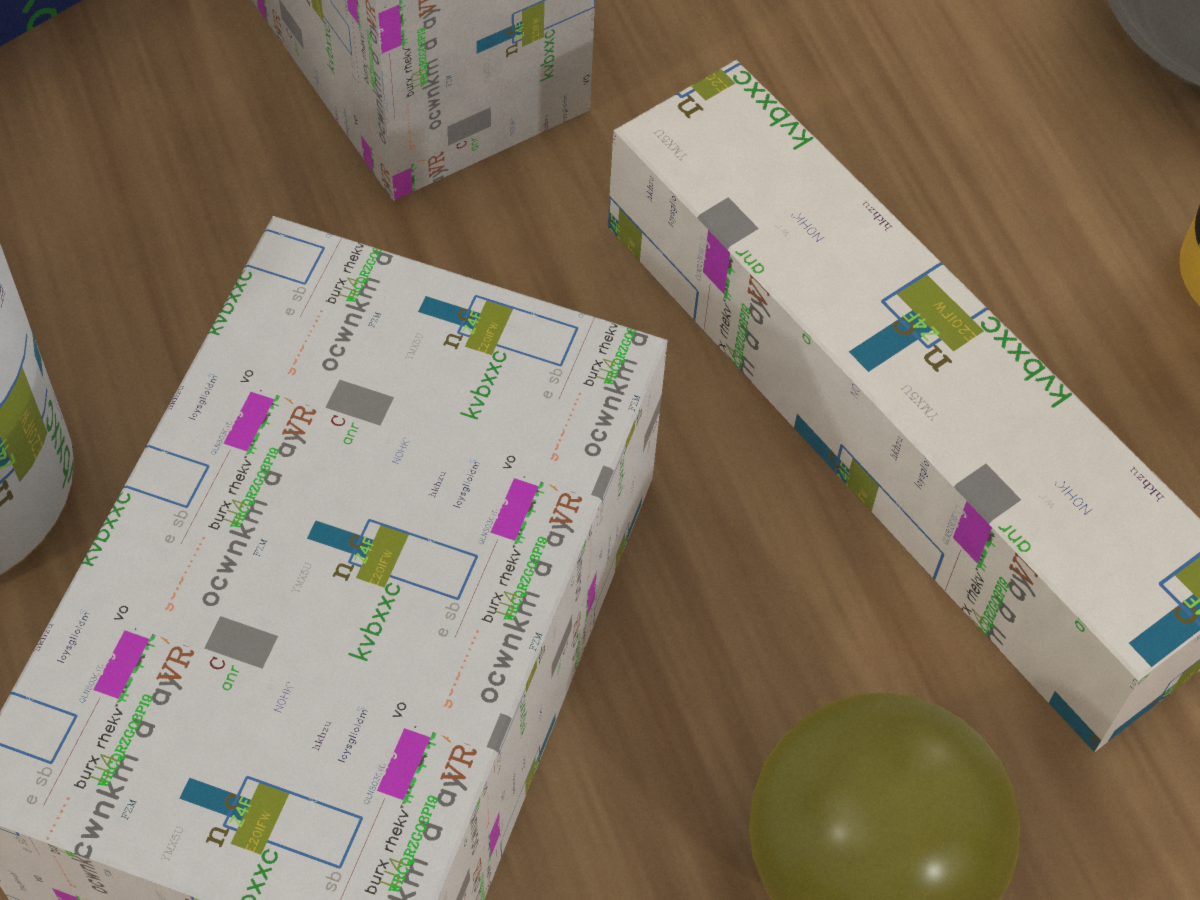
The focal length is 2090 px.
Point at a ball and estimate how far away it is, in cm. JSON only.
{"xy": [884, 806], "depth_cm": 41.6}
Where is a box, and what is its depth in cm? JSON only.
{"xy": [917, 399], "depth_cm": 48.2}
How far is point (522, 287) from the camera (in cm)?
54.5
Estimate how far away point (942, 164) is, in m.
0.570
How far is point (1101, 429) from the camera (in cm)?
47.9
